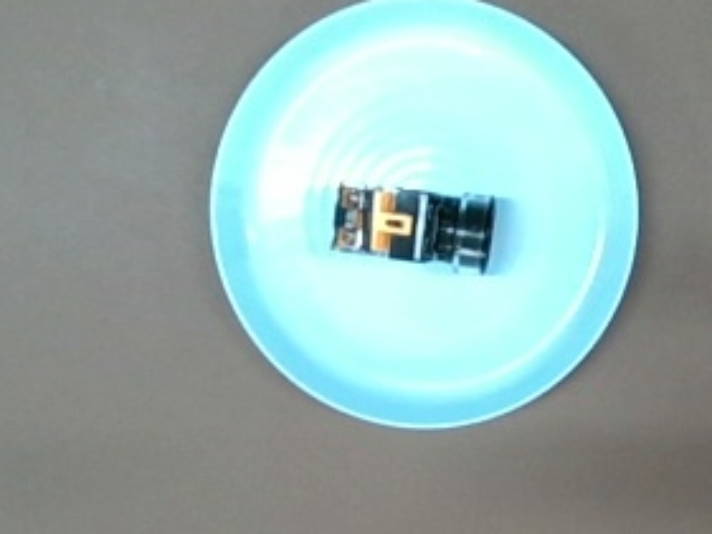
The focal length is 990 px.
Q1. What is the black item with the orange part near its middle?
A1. It looks like an electrical push-button or selector switch.

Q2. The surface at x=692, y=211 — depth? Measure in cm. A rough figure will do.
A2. Depth: 42cm.

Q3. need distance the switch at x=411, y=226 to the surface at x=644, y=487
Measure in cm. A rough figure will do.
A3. About 16cm, straight-line.

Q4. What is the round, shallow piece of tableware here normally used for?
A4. It is normally used for serving or holding food.

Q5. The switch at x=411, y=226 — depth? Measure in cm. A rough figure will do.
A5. I'd say 41cm.

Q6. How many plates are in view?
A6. Just one.

